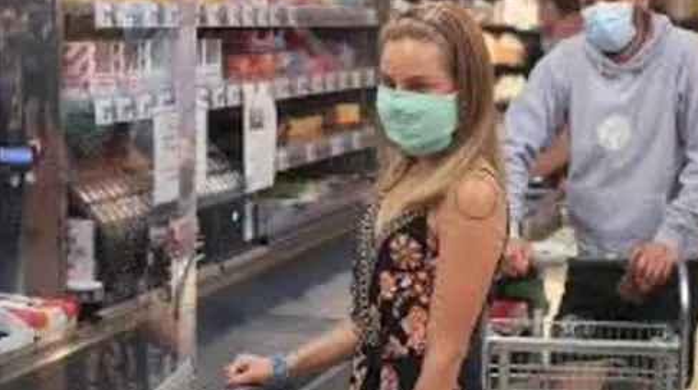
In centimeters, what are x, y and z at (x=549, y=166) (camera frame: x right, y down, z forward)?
(65, -9, 476)

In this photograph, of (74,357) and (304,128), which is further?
(304,128)

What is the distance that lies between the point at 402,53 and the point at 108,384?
3.20 ft

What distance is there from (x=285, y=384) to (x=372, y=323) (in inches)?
27.5

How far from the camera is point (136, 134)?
3.87m

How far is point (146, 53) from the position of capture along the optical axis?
12.9 ft

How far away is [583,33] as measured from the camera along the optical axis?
360 cm

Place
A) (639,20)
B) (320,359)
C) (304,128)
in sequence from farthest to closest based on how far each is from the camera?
(304,128) → (639,20) → (320,359)

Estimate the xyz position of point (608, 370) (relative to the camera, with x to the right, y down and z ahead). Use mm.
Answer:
(560, 380, 3149)

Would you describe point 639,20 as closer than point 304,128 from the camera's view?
Yes

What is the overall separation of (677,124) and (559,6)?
237cm

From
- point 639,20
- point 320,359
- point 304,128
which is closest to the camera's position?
point 320,359

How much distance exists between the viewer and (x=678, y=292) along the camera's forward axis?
354cm

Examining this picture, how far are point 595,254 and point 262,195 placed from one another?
157 cm

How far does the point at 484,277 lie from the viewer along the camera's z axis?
245cm

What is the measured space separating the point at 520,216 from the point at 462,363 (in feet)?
3.61

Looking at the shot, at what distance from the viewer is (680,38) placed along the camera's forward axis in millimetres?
3569

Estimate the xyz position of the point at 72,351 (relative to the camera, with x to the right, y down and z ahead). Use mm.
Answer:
(-602, 342, 3209)

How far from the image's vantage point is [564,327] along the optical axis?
351 centimetres

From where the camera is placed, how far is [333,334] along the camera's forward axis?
9.93 feet

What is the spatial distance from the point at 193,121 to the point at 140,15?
0.53 metres

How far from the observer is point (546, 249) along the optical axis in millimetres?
3695

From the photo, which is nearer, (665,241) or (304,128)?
(665,241)
